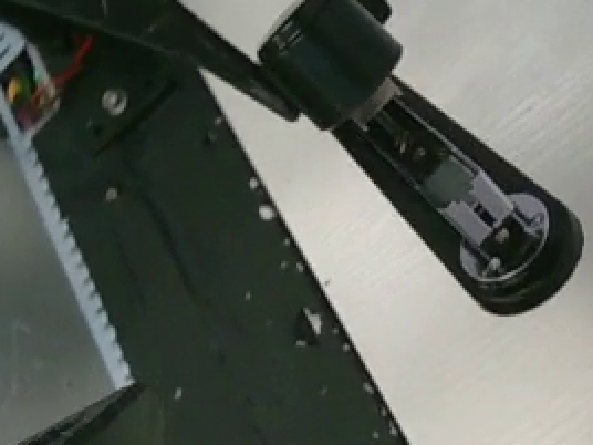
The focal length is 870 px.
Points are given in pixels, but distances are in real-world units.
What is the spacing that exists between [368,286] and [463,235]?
0.584 feet

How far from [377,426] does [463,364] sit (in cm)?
5.0

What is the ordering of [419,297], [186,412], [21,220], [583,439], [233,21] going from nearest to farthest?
1. [583,439]
2. [419,297]
3. [186,412]
4. [233,21]
5. [21,220]

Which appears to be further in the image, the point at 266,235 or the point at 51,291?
the point at 51,291

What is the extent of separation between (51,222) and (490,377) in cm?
28.4

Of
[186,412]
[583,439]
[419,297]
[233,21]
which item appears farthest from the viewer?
[233,21]

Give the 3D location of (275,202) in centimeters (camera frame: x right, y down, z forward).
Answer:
(-0.9, -1.0, 44.9)

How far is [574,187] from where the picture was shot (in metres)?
0.36

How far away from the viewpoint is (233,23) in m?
0.49

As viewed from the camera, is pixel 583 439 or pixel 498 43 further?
pixel 498 43

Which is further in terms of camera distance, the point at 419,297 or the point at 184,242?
the point at 184,242

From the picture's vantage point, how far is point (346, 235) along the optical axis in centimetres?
42.1

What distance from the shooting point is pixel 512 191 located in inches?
9.19

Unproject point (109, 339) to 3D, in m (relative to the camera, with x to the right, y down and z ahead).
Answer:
(-0.100, 0.064, 0.486)

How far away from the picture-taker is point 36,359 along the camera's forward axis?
0.51 metres

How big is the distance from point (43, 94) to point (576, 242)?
40.6 centimetres

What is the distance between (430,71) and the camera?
0.41m

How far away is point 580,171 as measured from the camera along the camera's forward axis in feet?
1.19

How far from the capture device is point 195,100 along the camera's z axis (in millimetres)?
490

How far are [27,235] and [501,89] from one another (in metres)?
0.30

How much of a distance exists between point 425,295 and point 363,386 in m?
0.05

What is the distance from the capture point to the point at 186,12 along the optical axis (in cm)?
19.9

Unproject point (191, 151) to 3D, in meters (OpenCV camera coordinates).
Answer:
(-0.055, -0.037, 0.484)
